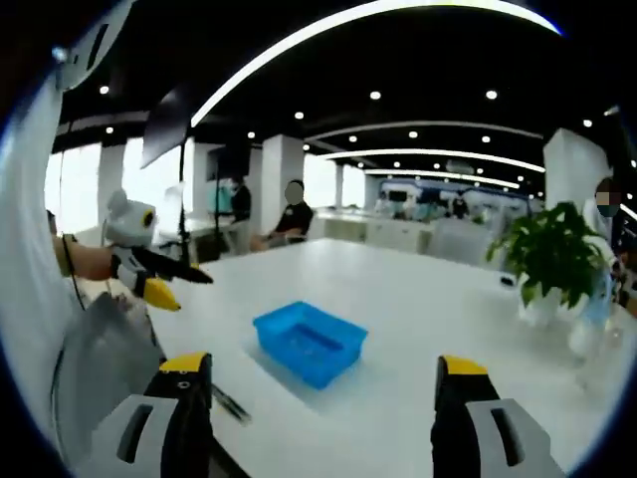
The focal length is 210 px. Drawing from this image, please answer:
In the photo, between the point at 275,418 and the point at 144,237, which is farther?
the point at 144,237

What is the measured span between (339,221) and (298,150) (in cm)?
189.8

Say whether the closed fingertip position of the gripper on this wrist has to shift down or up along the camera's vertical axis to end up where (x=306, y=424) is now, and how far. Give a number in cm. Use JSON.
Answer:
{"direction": "down", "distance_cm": 14.9}

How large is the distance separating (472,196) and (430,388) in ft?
18.870

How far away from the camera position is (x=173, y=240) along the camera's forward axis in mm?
732

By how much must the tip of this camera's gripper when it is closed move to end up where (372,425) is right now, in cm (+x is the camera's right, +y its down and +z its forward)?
(6.0, 15.3, 7.2)

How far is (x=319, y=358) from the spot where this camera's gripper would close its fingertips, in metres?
0.235

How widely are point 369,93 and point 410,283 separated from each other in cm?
298.2

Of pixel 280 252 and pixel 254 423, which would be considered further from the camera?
pixel 280 252

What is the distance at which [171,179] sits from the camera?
3.180 metres

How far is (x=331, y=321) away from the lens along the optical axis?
1.230 feet

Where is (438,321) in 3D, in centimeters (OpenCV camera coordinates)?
(28.4, 15.9, 44.0)

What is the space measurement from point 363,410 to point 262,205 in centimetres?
455.6

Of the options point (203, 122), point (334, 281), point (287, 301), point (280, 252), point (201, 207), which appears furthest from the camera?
point (201, 207)

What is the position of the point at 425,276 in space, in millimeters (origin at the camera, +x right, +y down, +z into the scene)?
(404, 80, 750)

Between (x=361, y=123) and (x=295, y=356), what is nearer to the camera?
(x=295, y=356)

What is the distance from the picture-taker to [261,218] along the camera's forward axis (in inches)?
177.93

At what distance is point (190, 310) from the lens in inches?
17.54

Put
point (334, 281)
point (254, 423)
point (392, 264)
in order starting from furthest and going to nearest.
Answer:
point (392, 264) → point (334, 281) → point (254, 423)

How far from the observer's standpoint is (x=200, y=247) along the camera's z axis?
2.557 m

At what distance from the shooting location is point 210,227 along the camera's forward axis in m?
2.066

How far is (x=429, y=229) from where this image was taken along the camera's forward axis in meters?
2.664

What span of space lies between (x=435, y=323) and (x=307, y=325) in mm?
300

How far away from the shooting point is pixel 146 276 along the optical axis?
189 millimetres

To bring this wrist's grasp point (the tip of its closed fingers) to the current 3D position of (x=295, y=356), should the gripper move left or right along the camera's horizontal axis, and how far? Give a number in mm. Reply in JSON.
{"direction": "left", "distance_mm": 43}

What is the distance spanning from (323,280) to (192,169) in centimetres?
428.8

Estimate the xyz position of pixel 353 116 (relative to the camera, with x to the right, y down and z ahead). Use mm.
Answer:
(569, -2482, 3122)
